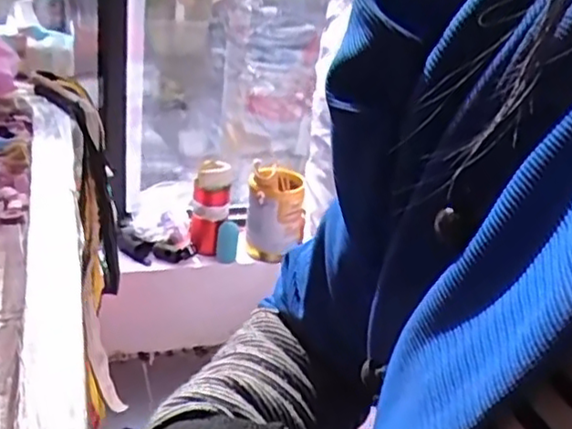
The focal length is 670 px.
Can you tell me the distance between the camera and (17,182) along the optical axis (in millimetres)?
672

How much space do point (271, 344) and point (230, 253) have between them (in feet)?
3.97

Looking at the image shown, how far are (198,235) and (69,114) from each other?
0.73 m

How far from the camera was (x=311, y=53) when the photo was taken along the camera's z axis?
1.85 metres

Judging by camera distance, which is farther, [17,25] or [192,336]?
[192,336]

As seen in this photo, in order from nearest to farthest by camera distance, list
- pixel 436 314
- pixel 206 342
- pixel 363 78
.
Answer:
pixel 436 314
pixel 363 78
pixel 206 342

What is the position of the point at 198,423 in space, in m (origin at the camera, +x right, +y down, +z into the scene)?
(-0.037, 0.088, 0.282)

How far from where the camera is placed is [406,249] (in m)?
0.23

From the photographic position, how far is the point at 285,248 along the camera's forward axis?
5.050 feet

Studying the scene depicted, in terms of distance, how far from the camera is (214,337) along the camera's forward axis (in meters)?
1.59

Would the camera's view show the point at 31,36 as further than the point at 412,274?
Yes

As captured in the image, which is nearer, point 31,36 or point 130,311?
point 31,36

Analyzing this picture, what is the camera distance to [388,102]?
0.23 metres

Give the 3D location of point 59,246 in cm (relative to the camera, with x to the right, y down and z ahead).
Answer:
(-21.0, 3.0, 62.1)

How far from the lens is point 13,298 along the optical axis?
1.725ft

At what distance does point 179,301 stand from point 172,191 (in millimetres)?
246

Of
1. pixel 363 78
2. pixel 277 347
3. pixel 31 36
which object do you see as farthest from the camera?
pixel 31 36

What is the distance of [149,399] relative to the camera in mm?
1447

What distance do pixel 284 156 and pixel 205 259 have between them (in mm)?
601

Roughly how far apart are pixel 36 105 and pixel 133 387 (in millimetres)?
836

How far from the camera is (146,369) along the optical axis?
1500 millimetres

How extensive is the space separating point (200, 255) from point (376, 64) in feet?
4.23

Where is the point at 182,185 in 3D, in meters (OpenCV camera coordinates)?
(-0.233, -0.064, 1.507)
